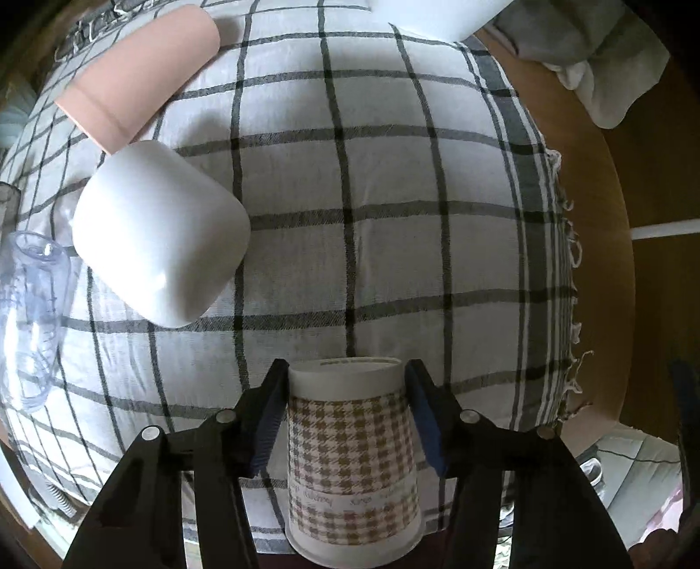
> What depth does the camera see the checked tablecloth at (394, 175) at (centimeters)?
14.3 centimeters.
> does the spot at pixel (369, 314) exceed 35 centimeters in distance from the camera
No.
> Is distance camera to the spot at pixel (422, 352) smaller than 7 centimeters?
No.
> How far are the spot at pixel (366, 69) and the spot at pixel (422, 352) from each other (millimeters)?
189 millimeters.
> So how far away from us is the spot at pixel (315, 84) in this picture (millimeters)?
138 millimeters.
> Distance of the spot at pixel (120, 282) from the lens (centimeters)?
7.7 centimeters.
